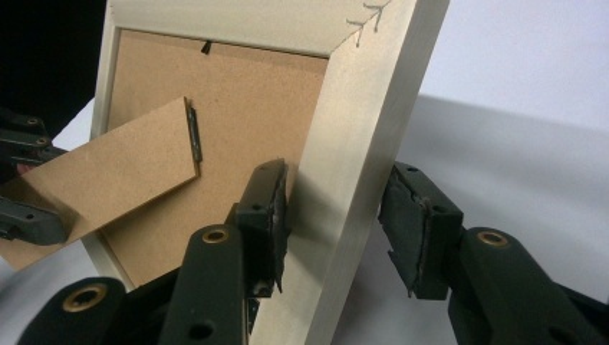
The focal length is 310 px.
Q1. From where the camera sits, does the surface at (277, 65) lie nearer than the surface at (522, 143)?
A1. yes

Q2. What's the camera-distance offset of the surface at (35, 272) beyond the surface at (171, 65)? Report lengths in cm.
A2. 10.6 cm

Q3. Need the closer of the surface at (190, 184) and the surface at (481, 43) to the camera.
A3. the surface at (190, 184)

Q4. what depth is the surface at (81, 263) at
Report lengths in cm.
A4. 27.8 cm

